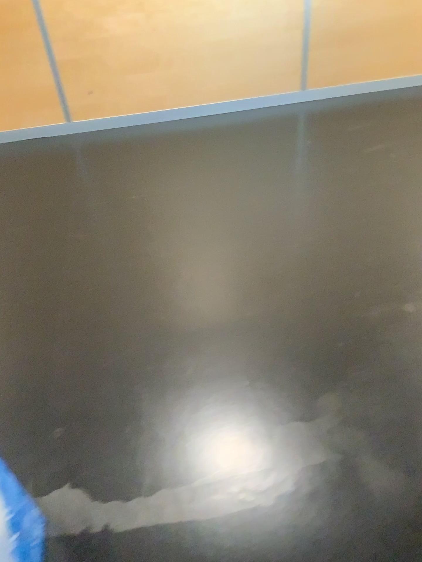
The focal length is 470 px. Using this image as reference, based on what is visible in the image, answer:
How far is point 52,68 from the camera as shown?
9.69ft

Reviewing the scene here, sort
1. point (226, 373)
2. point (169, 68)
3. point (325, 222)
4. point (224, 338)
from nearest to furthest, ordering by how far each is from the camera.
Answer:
point (226, 373) → point (224, 338) → point (325, 222) → point (169, 68)

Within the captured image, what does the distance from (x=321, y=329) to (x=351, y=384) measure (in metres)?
0.25

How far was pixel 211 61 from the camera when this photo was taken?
308 centimetres

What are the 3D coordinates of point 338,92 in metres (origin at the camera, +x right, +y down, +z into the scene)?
(0.91, -1.30, 3.32)

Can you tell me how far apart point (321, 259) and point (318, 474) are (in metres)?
0.97

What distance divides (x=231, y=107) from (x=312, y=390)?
2.34 metres

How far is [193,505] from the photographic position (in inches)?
50.6

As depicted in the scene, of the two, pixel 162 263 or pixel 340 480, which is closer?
pixel 340 480

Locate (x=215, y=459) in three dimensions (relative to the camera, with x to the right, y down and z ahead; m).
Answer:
(0.02, 0.55, 1.39)

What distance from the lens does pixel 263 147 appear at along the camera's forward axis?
2.89 meters

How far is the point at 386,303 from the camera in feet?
5.95

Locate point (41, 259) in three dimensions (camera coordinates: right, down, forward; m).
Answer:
(-0.79, -0.07, 2.18)

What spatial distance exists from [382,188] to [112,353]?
1.63 m

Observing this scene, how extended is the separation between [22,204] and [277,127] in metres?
1.68

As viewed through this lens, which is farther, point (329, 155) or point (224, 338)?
point (329, 155)

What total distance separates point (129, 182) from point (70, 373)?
1.34 meters

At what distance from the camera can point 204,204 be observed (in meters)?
2.43

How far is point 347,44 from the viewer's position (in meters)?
3.15

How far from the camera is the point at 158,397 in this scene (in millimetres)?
1559

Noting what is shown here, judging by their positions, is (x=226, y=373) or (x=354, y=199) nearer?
(x=226, y=373)

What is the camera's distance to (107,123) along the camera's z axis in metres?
3.22

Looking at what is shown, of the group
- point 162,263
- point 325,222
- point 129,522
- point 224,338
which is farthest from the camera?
point 325,222
